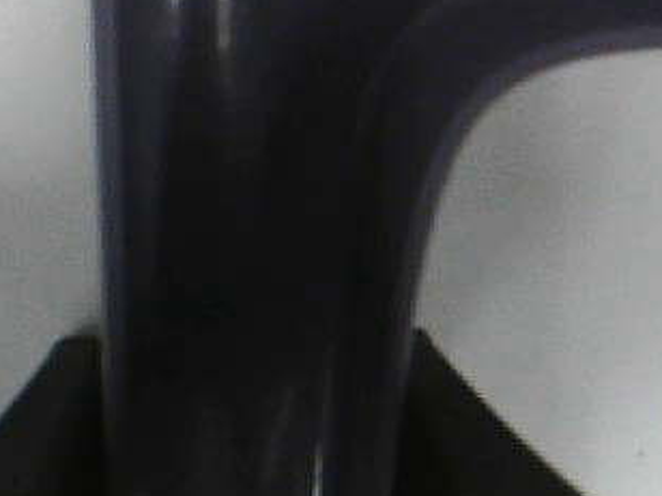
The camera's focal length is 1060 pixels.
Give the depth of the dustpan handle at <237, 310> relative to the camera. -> The depth is 120 mm.
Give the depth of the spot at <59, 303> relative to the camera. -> The depth is 117 mm.
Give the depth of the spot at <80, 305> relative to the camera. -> The depth is 118 mm.
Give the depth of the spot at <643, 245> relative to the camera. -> The depth is 126 mm.
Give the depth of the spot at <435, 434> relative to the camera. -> The depth is 97 mm.
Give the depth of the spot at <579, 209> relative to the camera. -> The depth is 123 mm.
